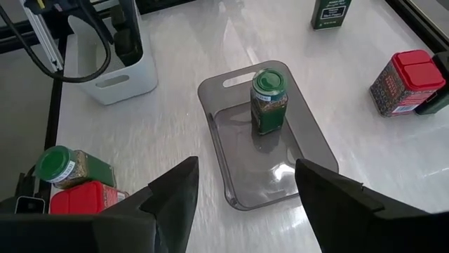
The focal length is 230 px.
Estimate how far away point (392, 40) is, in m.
0.45
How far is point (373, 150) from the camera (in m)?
0.35
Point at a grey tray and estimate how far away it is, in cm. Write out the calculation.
Position in the image: (256, 157)
Edges: (248, 66), (286, 198)
Size in pixels = sqrt((286 - 248)^2 + (198 - 66)^2) = 137 px
Physical size: about 20.5 cm
Depth = focal length * physical size / size in pixels = 230 * 20.5 / 137 = 34.4 cm
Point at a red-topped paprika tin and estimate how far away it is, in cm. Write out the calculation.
Position in the image: (409, 80)
Edges: (388, 64), (420, 103)
Size in pixels = sqrt((420 - 388)^2 + (103 - 64)^2) = 50 px
Physical size: about 7.3 cm
Depth = focal length * physical size / size in pixels = 230 * 7.3 / 50 = 33.6 cm
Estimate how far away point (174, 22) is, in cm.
54.9
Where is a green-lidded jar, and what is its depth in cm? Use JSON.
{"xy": [67, 167], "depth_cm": 28.0}
